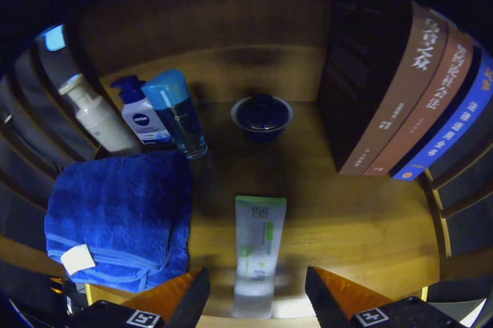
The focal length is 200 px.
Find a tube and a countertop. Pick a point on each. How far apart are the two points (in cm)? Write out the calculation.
Tube: pixel (257, 251), depth ≈ 17.9 cm
Countertop: pixel (350, 220), depth ≈ 21.0 cm
Gap in the image plane ≈ 11.0 cm
Depth gap = 21.0 − 17.9 = 3.1 cm
Straight-line distance = √(gap in the image plane² + depth gap²) = √(11.0² + 3.1²) = 11.4 cm
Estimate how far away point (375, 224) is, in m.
0.205
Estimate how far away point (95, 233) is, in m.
0.146
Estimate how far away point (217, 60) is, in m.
0.217
